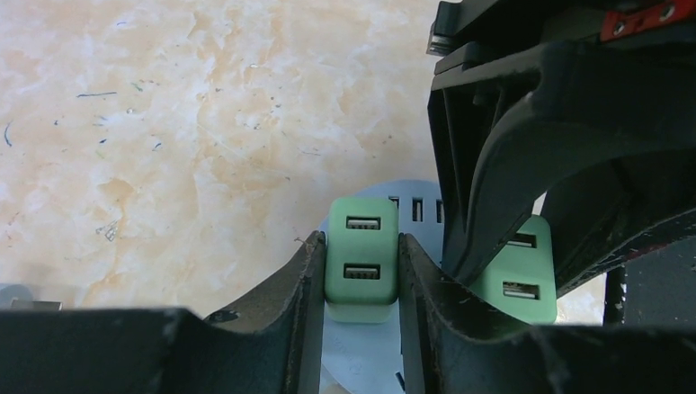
What's the distance from my viewpoint to pixel (65, 119)?
A) 119 millimetres
B) 250 millimetres
C) 526 millimetres
D) 1106 millimetres
=> B
Would pixel (93, 61) be farther from the viewpoint than pixel (315, 281)?
A) Yes
B) No
=> A
which is nearer, pixel (455, 355) or pixel (666, 231)
A) pixel (666, 231)
B) pixel (455, 355)
=> B
Which one is more distant from the lens: pixel (374, 269) or pixel (234, 274)?
A) pixel (374, 269)
B) pixel (234, 274)
=> B
